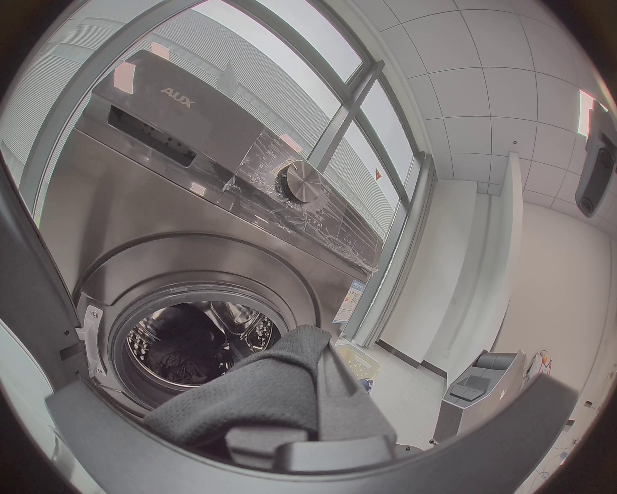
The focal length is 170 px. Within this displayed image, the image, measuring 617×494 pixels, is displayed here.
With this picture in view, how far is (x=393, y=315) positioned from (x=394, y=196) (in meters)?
1.63

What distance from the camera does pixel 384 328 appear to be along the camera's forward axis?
208.0cm

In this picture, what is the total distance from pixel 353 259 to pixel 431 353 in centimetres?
257.5

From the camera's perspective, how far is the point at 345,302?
363 millimetres

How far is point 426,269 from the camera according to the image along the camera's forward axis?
6.654 ft

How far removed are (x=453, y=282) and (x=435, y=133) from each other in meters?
2.02

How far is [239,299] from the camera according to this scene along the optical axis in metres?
0.22

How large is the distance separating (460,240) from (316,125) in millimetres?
2348

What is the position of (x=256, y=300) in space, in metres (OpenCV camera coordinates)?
(-0.077, 0.079, 0.233)

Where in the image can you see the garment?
(276, 387)

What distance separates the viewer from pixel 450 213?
2.02m

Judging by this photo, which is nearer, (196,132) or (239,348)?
(196,132)

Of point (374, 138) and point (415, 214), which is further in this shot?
point (415, 214)

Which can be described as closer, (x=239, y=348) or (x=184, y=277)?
(x=184, y=277)

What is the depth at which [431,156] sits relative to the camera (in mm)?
2065

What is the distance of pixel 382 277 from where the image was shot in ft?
6.58

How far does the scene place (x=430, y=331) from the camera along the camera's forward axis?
175.1 cm

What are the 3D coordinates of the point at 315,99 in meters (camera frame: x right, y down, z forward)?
(0.054, -1.110, 1.006)
